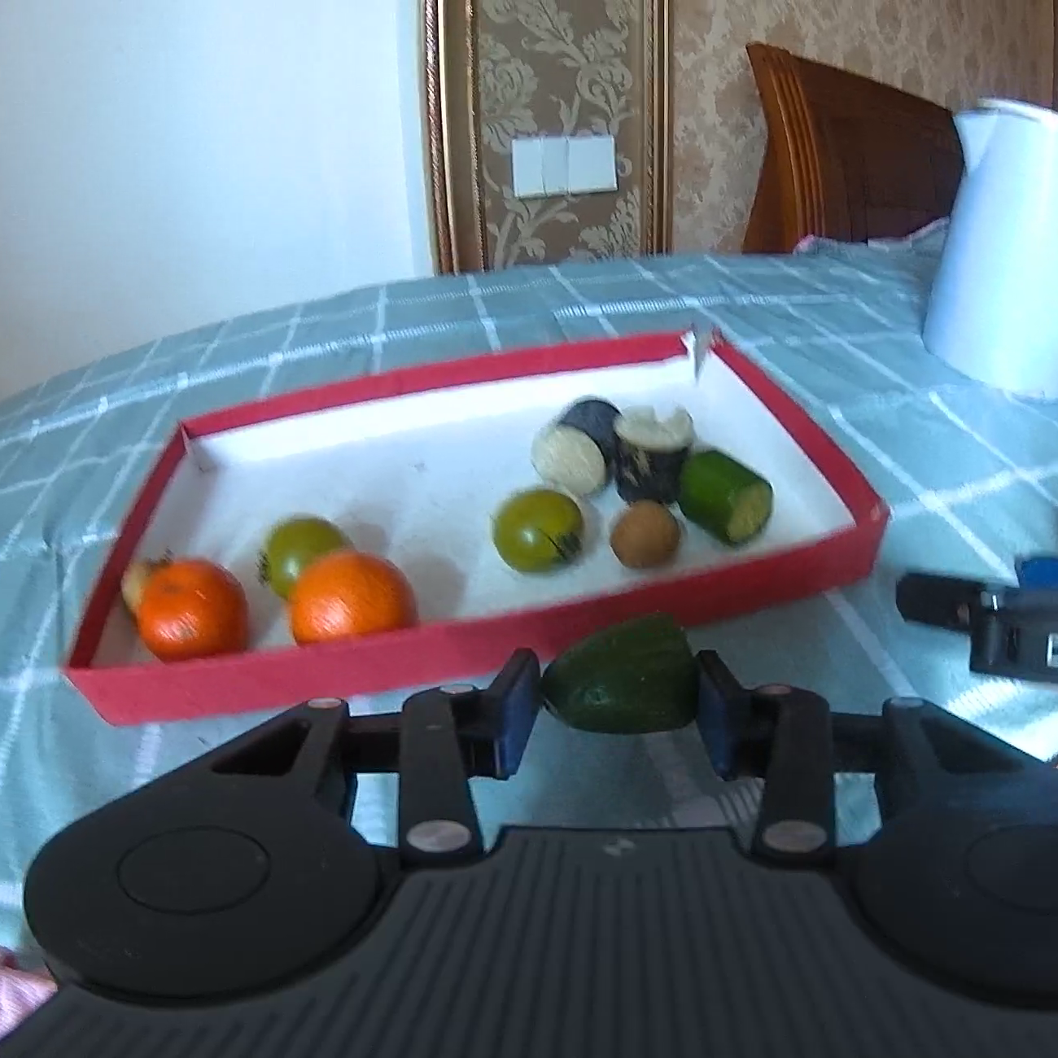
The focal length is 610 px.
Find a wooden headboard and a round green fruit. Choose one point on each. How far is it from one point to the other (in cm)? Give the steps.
Wooden headboard: at (862, 159), depth ≈ 104.3 cm
Round green fruit: at (541, 523), depth ≈ 21.6 cm
Offset across the image ≈ 92.7 cm
Depth offset = 104.3 − 21.6 = 82.7 cm
Distance = √(offset across the image² + depth offset²) = √(92.7² + 82.7²) = 124.2 cm
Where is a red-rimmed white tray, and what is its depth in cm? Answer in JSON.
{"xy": [410, 456], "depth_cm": 29.7}
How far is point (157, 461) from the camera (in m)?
0.243
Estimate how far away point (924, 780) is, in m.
0.067
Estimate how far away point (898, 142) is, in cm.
110.3
